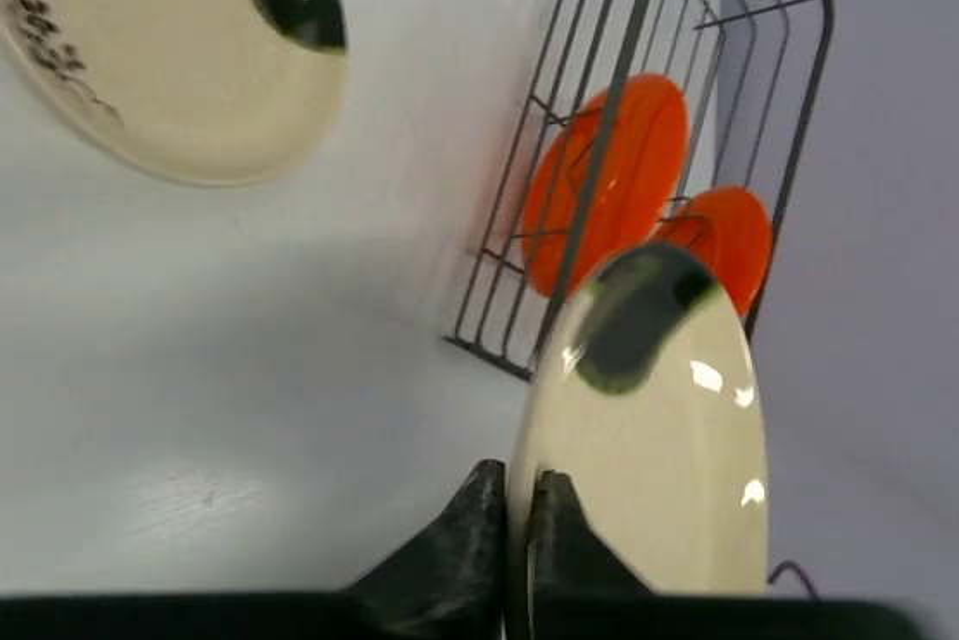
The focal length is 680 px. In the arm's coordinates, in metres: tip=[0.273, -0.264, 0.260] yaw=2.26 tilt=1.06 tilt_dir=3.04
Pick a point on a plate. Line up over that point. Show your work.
Plate: pixel (656, 433)
Spot straight below the gripper: (107, 366)
Gap right in the image ≈ 0.065 m
Gap up in the image ≈ -0.003 m
Image right, in the arm's axes = (cos(yaw), sin(yaw)) = (cos(2.26), sin(2.26)) = (-0.636, 0.772)
Image up, in the arm's axes = (-sin(yaw), cos(yaw)) = (-0.772, -0.636)
Move = gap right × image right + gap up × image up = 0.065 × (-0.636, 0.772) + (-0.003) × (-0.772, -0.636) = (-0.039, 0.052) m
Goal = tip + move = (0.273, -0.264) + (-0.039, 0.052) = (0.234, -0.212) m
Distance to move = √((-0.039)² + 0.052²) = 0.065 m
Already lined up (within 0.02 m)? 0.065 ≥ 0.02, so no
